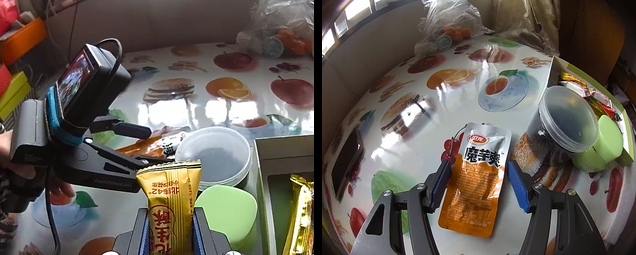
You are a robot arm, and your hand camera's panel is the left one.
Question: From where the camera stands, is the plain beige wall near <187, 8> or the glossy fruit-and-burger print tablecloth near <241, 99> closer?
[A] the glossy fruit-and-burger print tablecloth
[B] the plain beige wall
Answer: [A]

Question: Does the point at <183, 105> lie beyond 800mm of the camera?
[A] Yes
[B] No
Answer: [B]

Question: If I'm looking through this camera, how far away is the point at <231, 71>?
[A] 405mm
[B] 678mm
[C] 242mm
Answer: [A]

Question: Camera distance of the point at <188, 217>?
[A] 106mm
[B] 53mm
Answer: [A]

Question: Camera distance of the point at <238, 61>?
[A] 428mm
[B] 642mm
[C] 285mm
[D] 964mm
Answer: [A]

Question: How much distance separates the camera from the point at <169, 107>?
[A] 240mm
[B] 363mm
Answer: [B]

